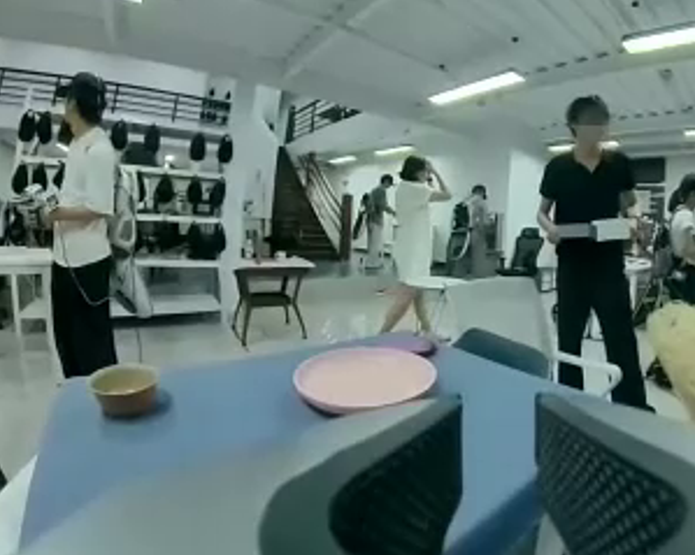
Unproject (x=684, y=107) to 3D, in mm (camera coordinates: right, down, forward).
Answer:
(3993, -2080, 2612)

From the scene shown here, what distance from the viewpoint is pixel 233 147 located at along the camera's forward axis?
3601mm

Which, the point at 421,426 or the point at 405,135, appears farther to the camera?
the point at 405,135

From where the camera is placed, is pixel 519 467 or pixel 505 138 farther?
pixel 505 138

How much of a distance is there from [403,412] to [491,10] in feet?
10.21

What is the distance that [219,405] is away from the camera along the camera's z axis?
59.5 cm

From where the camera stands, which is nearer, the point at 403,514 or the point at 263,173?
the point at 403,514

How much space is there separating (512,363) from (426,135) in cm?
509.1

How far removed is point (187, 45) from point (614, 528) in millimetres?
4523

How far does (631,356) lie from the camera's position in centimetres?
129.8

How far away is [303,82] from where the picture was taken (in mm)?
3984

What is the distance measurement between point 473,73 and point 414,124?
1456 millimetres

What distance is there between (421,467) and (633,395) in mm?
1868

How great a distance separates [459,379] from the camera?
66.4cm

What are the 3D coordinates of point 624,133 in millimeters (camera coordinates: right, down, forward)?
(3628, -1951, 3457)

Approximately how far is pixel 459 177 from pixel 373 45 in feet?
8.74

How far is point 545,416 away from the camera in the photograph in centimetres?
8.9

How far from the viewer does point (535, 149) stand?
4.54m

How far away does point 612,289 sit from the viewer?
130.5 cm

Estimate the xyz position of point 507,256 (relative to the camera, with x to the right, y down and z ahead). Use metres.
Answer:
(2.224, -0.259, 4.619)

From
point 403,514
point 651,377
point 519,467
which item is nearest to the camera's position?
point 403,514

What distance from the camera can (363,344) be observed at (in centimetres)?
87.3

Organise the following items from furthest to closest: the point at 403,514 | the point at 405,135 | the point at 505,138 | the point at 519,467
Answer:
the point at 405,135
the point at 505,138
the point at 519,467
the point at 403,514
